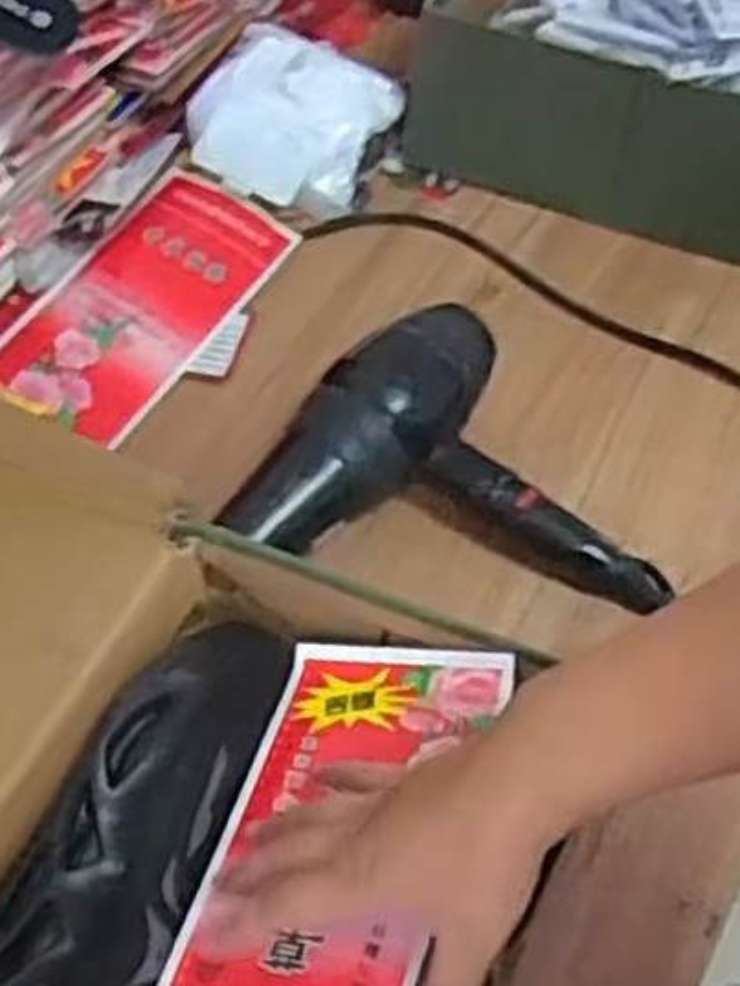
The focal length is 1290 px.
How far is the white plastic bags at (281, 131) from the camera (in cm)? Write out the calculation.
Opposite edges: (187, 103), (354, 198)
Actual size ~ 14.2 cm
Size in pixels = sqrt((354 - 187)**2 + (198 - 103)**2) = 192 px
Depth = focal length * actual size / size in pixels = 1290 * 14.2 / 192 = 95.4 cm
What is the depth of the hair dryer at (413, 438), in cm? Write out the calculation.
Opposite edges: (215, 518), (672, 596)
Actual size ~ 28.5 cm
Size in pixels = sqrt((672 - 215)**2 + (596 - 518)**2) = 464 px
Depth = focal length * actual size / size in pixels = 1290 * 28.5 / 464 = 79.2 cm
